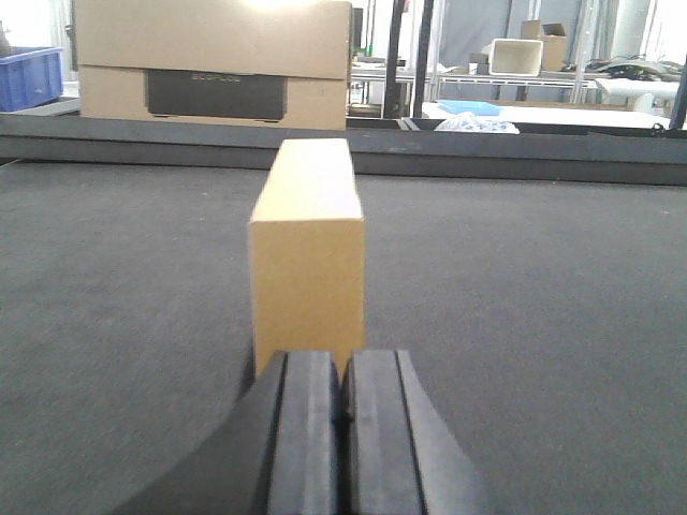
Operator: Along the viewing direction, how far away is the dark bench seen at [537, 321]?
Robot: Approx. 0.478 m.
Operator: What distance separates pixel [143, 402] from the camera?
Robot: Approx. 0.349 m.
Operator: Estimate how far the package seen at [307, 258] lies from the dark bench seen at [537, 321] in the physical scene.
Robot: Approx. 0.301 m.
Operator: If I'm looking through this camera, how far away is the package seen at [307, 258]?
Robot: Approx. 0.258 m.
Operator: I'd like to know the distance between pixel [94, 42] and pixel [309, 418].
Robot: Approx. 0.960 m.
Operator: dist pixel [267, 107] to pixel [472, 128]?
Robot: Approx. 0.944 m.
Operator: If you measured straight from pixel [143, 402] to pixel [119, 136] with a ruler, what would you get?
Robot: Approx. 0.689 m.
